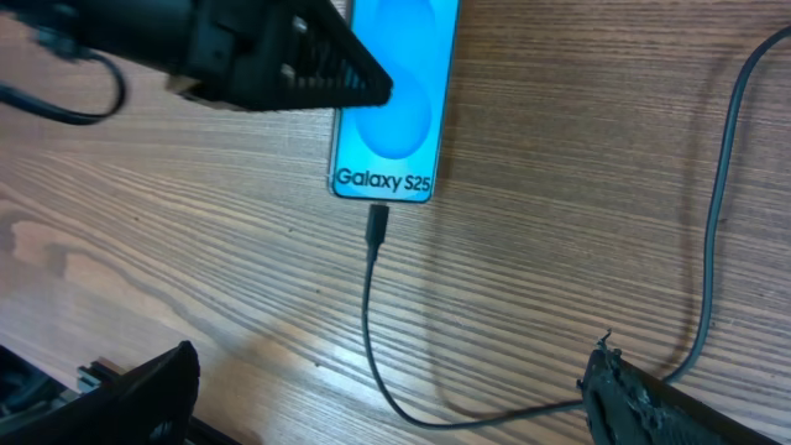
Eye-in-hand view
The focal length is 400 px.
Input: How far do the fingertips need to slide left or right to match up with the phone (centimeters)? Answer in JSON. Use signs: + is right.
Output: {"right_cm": -0.3}
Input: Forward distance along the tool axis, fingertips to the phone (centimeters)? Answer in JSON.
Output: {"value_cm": 16.1}
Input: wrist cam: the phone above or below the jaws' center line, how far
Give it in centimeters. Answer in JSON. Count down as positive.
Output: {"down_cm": -1.9}
